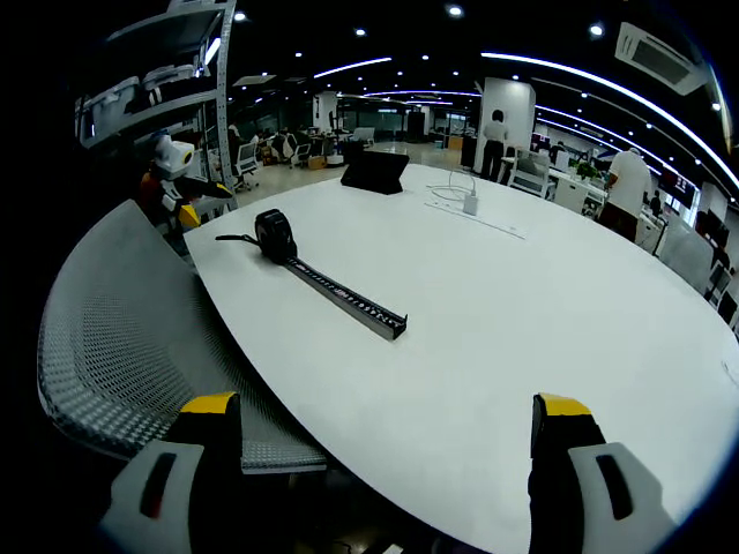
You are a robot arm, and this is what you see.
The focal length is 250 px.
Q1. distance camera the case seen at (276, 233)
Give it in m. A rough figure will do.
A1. The range from the camera to the case seen at (276, 233) is 0.38m.

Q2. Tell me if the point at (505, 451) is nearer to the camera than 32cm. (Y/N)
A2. Y

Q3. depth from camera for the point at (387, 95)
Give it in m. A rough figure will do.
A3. The point at (387, 95) sits 5.18m from the camera.

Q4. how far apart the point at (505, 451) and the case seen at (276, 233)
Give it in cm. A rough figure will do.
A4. The distance of the point at (505, 451) from the case seen at (276, 233) is about 43cm.

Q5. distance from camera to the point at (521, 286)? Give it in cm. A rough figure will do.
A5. The point at (521, 286) is at a depth of 38cm.

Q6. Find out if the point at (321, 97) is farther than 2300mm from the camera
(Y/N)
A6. Y

